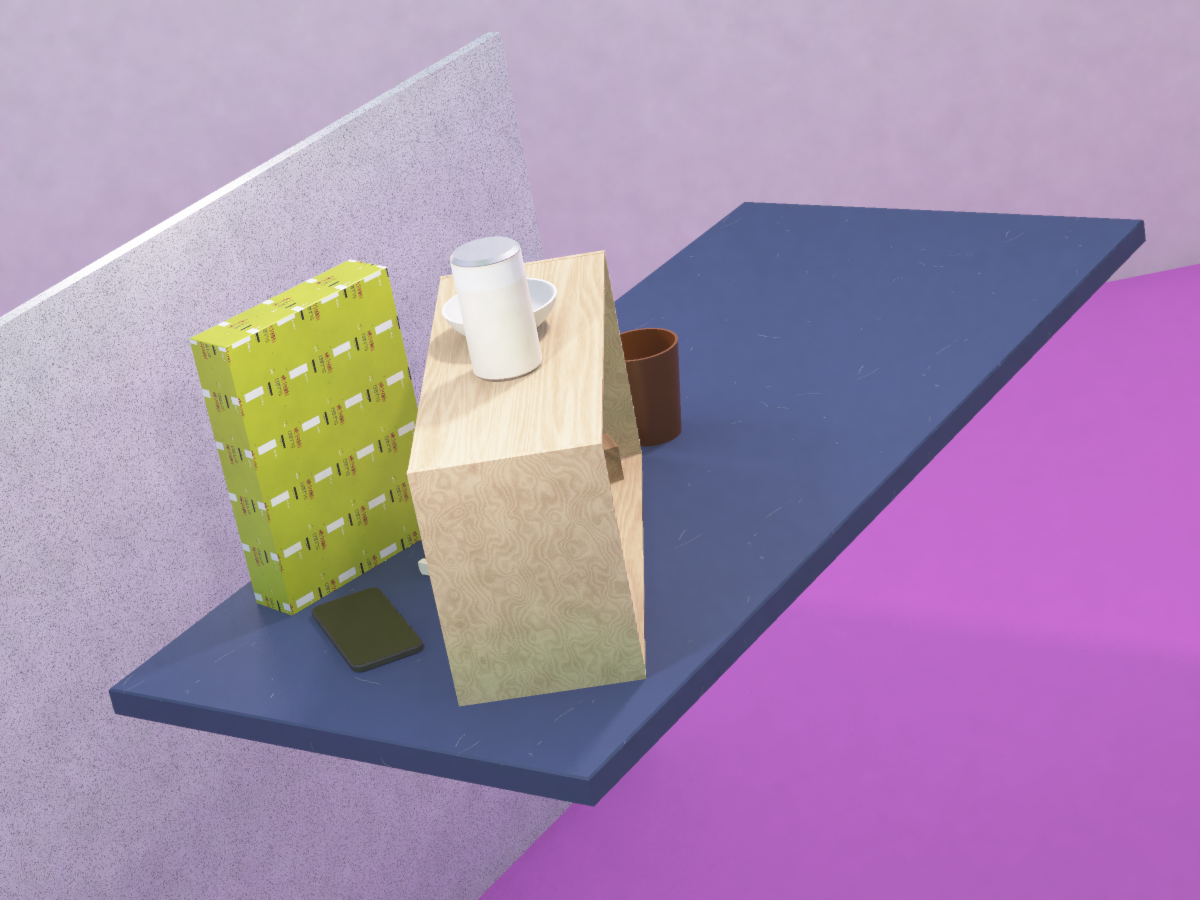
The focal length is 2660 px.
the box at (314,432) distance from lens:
8.6ft
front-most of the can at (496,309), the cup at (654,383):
The can
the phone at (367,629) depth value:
8.4ft
